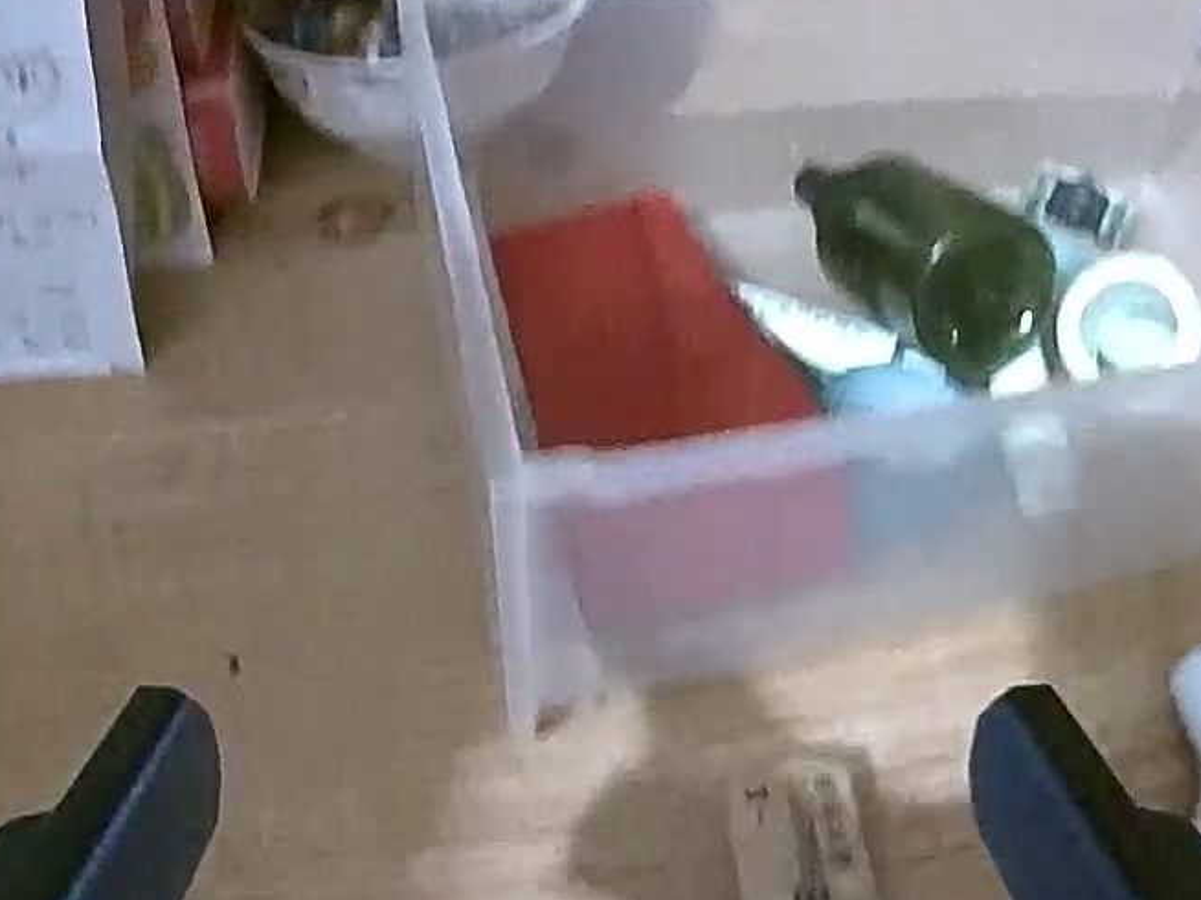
(1) Quick check: width of the dark green bottle?
Solution: 3.6 centimetres
(2) Compare the small eraser-like block at (796, 820) with the dark green bottle: which one is closer to the camera?
Solution: The small eraser-like block
